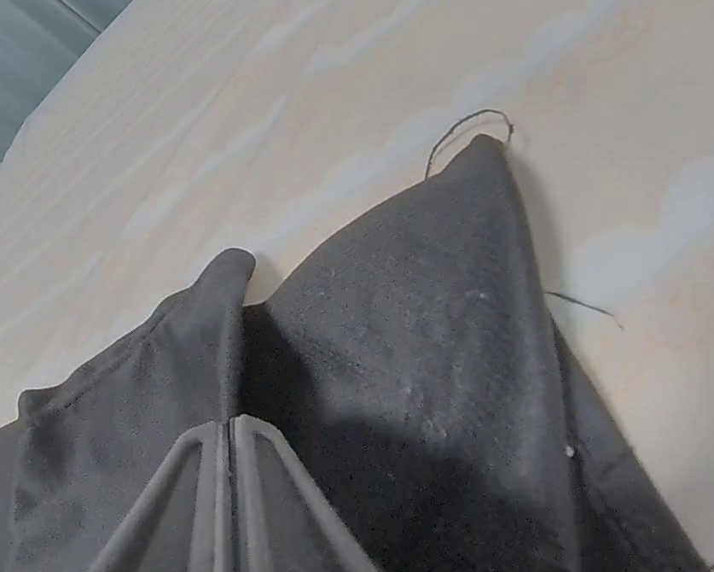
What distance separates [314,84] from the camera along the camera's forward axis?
203 mm

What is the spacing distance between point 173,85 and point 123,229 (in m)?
0.158

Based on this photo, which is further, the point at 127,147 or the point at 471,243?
the point at 127,147

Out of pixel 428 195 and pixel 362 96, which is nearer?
pixel 428 195

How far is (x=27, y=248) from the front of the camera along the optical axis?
14.48 inches

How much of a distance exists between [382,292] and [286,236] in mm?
65

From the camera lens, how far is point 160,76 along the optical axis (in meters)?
0.368

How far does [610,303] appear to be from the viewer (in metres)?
0.101

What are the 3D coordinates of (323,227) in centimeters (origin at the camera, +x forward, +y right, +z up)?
(15.7, -1.1, 2.0)

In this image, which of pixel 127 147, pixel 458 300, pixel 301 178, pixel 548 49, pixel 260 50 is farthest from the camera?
pixel 127 147

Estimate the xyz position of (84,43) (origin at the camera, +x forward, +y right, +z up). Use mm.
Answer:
(1223, -952, 871)

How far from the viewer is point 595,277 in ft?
0.346

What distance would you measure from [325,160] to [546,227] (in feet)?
0.297

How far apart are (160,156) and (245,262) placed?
0.534 feet

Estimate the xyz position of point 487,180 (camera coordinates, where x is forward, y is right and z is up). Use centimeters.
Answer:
(10.6, 3.2, 2.4)

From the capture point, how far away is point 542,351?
91 mm

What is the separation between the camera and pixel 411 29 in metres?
0.180

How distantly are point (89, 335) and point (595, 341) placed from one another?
230 millimetres

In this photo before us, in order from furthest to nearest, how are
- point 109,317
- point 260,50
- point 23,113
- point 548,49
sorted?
point 23,113
point 260,50
point 109,317
point 548,49

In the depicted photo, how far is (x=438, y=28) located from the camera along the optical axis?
17.0 centimetres

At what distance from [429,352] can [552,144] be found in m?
0.069

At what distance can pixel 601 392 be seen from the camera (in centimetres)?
9.6

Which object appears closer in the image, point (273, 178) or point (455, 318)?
point (455, 318)
